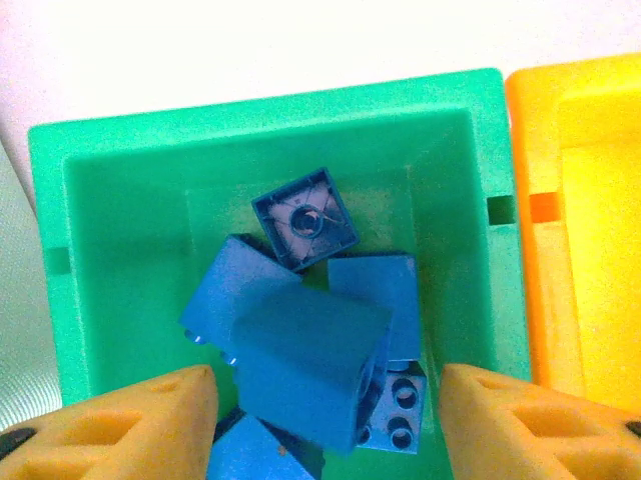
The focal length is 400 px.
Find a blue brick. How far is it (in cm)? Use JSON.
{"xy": [303, 217], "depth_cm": 15.2}
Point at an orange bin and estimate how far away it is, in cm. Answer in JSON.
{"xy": [575, 112], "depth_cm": 10.5}
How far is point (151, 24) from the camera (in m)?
0.17
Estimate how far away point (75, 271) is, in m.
0.10
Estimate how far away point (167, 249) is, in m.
0.15
